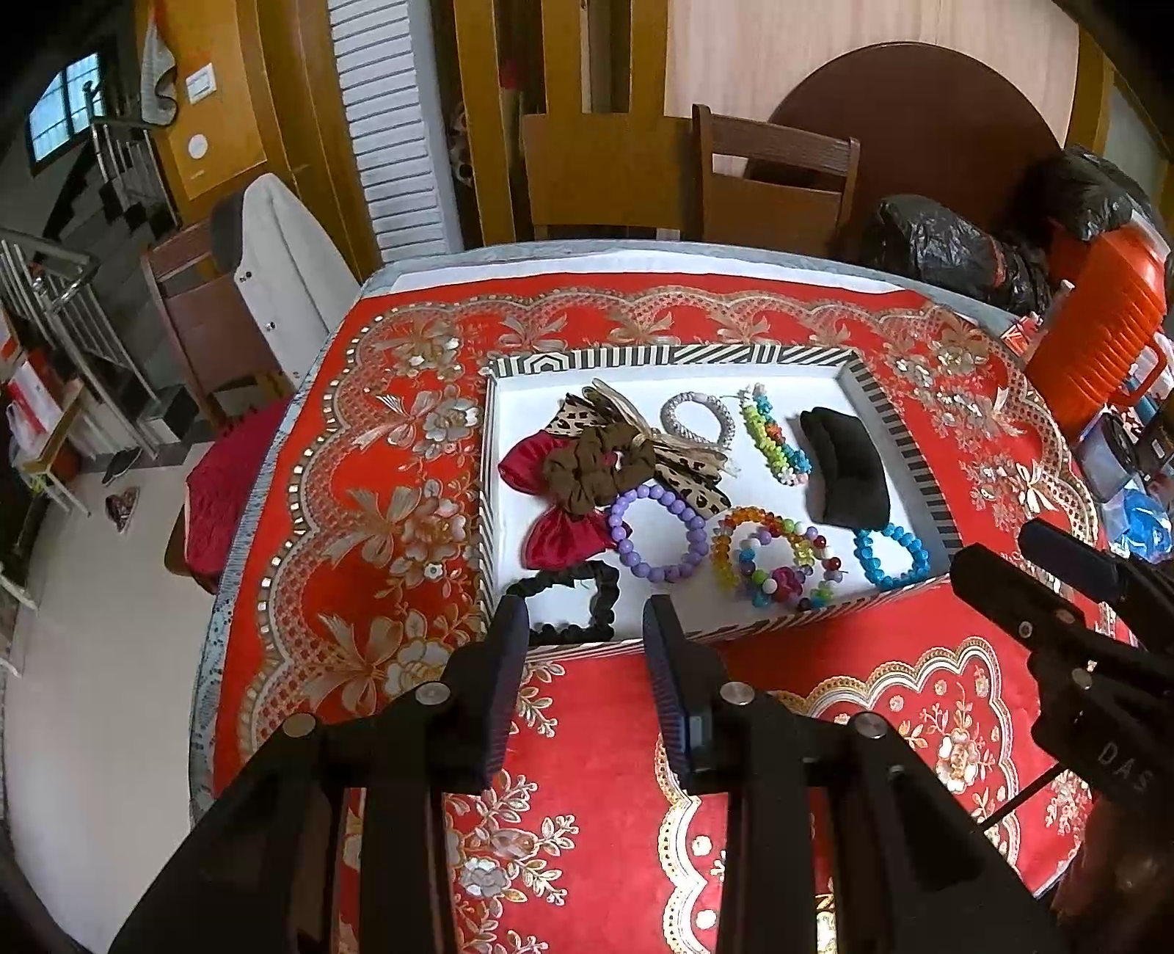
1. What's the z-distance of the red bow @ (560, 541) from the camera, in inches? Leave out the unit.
10.8
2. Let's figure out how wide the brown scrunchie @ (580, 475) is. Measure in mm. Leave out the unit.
46
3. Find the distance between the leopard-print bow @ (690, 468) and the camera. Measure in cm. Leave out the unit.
30.2
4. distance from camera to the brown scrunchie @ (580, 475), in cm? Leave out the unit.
28.5
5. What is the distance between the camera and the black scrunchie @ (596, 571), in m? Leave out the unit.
0.270
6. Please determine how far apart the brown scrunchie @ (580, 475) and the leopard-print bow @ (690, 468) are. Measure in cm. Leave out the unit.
7.7
